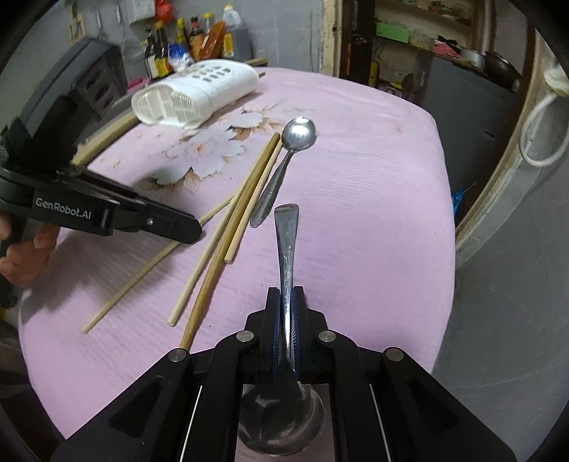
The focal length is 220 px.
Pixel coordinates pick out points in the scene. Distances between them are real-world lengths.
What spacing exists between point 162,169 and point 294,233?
6.27 inches

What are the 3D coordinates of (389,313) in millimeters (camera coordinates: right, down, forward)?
(62, 44, 109)

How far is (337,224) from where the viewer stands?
0.146m

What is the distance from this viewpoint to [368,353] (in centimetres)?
7.0

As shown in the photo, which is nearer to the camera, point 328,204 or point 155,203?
point 155,203

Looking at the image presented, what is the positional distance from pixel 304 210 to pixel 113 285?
154 mm

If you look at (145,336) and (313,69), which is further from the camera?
(313,69)

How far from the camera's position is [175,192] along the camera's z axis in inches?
7.06

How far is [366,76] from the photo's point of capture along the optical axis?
1065mm

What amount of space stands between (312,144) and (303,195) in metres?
0.077

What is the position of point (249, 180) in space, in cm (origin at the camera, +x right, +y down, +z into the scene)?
(-2.7, -4.8, 18.0)

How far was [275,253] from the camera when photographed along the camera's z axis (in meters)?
0.137

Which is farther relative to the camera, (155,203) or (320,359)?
(155,203)

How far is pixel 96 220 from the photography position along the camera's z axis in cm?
7.8

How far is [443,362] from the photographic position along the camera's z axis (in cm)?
56.7

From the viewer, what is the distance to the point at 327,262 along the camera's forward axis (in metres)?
0.130

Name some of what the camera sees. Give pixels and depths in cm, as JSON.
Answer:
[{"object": "steel spoon", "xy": [286, 248], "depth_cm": 13.7}]

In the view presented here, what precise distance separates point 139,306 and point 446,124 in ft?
3.911
